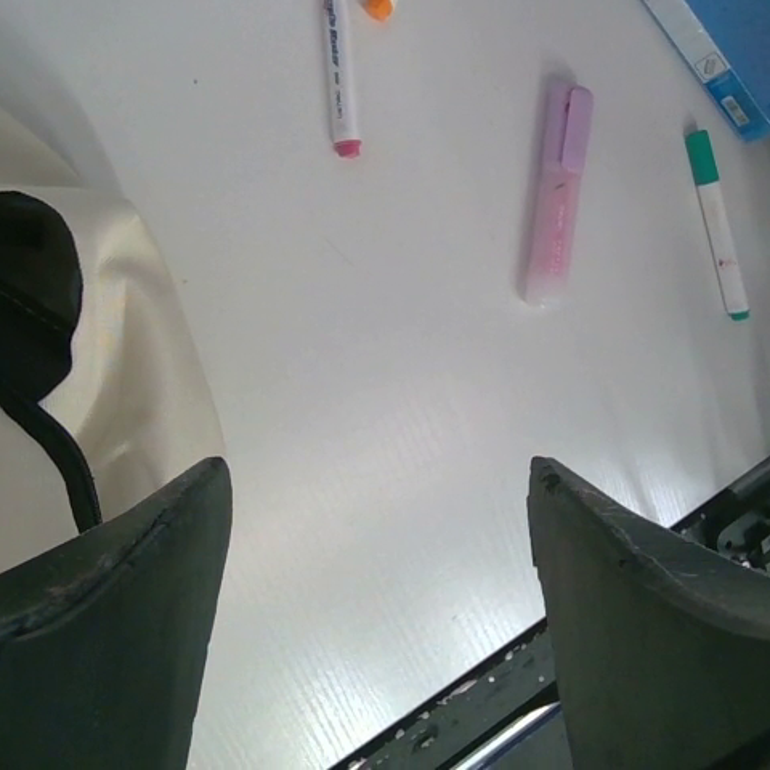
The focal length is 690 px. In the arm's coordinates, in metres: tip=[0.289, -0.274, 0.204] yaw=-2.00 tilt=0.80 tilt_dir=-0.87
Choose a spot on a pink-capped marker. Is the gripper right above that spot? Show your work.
Pink-capped marker: pixel (568, 100)
Where the gripper would land: (217, 363)
Gap right in the picture ≈ 0.183 m
Gap up in the picture ≈ 0.130 m
Picture right, in the arm's axes = (cos(yaw), sin(yaw)) = (cos(-2.00), sin(-2.00)) = (-0.416, -0.909)
Picture up, in the arm's axes = (-sin(yaw), cos(yaw)) = (0.909, -0.416)
Move = gap right × picture right + gap up × picture up = 0.183 × (-0.416, -0.909) + 0.130 × (0.909, -0.416) = (0.042, -0.220) m
Goal = tip + move = (0.289, -0.274) + (0.042, -0.220) = (0.331, -0.494) m
Distance to move = √(0.042² + (-0.220)²) = 0.224 m
Lined up (within 0.02 m)? 0.224 ≥ 0.02, so no
